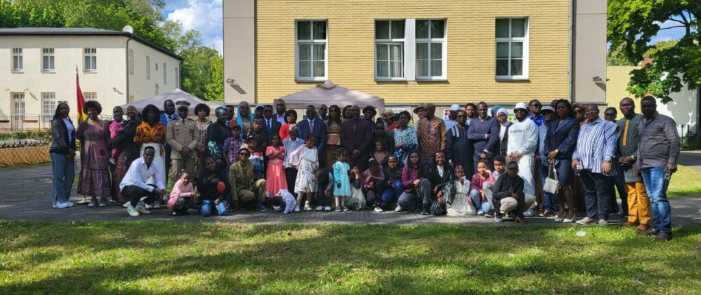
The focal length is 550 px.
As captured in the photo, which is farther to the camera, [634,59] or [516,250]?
[634,59]

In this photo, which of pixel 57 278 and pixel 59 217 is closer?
pixel 57 278

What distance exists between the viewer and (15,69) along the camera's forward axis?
135ft

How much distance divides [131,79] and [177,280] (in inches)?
1583

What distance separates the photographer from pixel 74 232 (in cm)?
755

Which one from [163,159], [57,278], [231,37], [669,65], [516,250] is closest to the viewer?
[57,278]

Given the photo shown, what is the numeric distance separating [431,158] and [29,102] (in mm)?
40063

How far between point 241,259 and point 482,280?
8.49 ft

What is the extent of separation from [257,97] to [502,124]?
359 inches

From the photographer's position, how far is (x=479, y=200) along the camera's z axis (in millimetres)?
9250

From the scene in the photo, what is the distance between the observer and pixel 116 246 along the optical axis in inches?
264

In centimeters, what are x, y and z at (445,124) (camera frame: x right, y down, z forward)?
(187, -45, 1077)

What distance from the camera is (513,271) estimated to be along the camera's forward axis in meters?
5.60

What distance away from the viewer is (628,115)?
7738 mm

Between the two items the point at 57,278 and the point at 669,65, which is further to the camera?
the point at 669,65

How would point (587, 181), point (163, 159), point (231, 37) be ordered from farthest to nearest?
point (231, 37)
point (163, 159)
point (587, 181)

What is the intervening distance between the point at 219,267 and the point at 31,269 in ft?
6.32

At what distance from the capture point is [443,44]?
55.4ft

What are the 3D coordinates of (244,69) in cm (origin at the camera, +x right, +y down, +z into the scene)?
(-320, -236, 1666)

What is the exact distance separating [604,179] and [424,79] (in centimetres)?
922

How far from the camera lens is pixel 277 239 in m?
7.12

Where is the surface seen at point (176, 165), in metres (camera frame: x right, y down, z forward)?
(-3.13, 0.33, 9.93)

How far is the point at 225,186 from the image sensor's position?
31.0 ft
